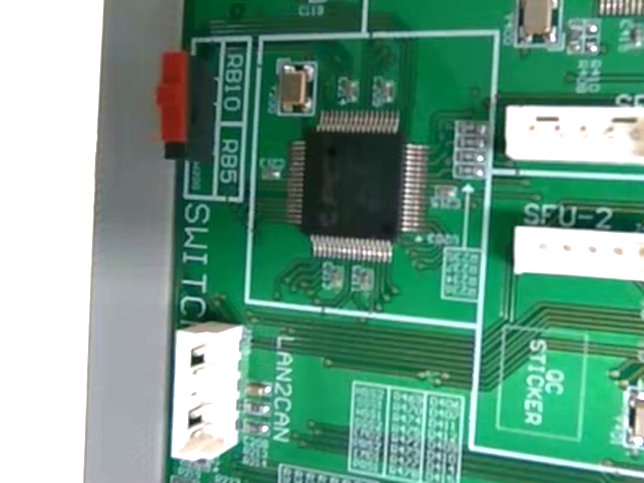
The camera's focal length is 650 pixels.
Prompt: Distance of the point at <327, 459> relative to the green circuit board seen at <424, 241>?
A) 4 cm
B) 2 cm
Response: B) 2 cm

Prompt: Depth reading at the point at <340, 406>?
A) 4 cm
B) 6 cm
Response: B) 6 cm

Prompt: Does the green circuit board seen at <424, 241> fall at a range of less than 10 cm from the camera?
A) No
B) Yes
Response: B) Yes

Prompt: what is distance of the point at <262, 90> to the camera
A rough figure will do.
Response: 6 cm

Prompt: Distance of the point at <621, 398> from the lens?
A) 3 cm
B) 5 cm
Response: B) 5 cm

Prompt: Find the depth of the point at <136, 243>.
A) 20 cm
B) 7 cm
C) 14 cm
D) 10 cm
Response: B) 7 cm

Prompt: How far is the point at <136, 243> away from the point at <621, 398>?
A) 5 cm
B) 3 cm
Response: A) 5 cm

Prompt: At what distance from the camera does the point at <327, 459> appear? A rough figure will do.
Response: 6 cm

